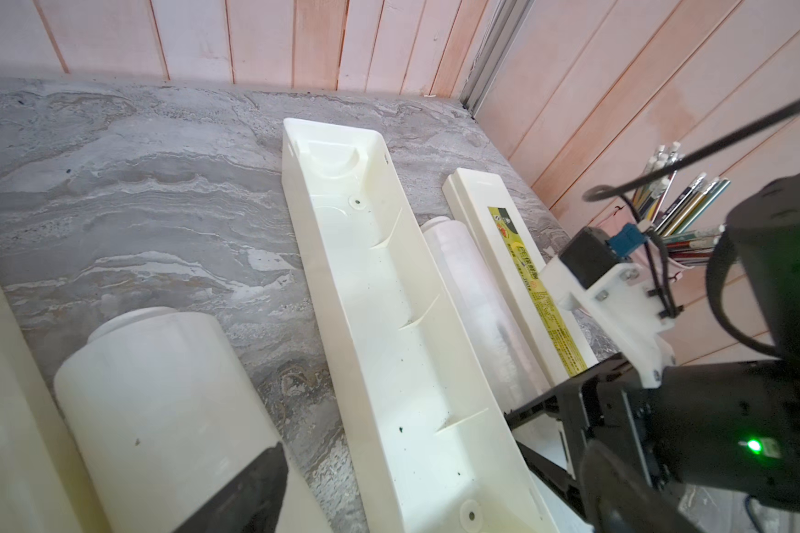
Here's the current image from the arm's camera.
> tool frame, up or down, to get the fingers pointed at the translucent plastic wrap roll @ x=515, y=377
It's down.
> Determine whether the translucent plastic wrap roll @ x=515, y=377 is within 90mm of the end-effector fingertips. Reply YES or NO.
NO
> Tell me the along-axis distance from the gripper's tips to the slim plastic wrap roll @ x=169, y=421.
Roughly 30mm.
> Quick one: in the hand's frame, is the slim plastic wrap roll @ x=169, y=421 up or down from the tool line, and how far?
You'd move 21mm down.
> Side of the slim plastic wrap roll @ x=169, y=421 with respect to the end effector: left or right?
I'd say left.
